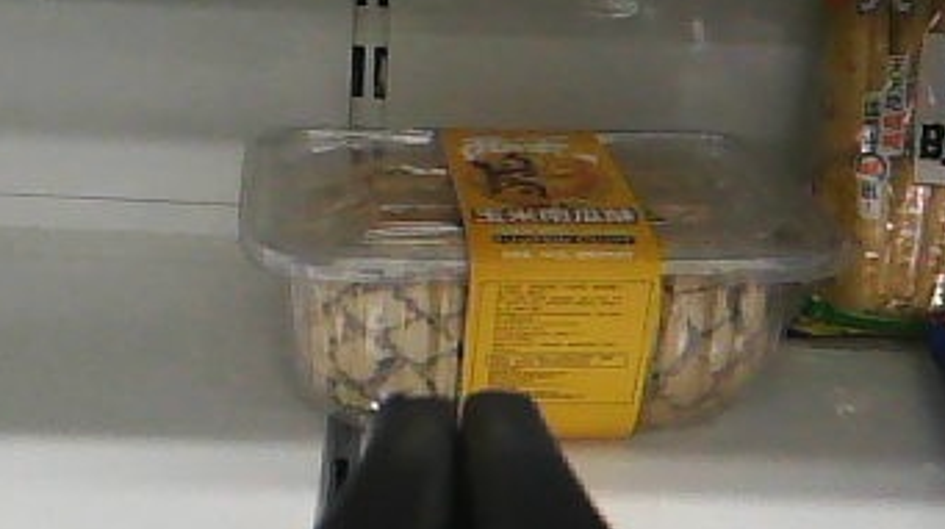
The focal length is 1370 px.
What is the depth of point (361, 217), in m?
0.54
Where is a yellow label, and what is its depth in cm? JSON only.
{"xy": [563, 250], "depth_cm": 50.7}
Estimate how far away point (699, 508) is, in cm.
51.2
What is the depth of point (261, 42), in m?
0.70
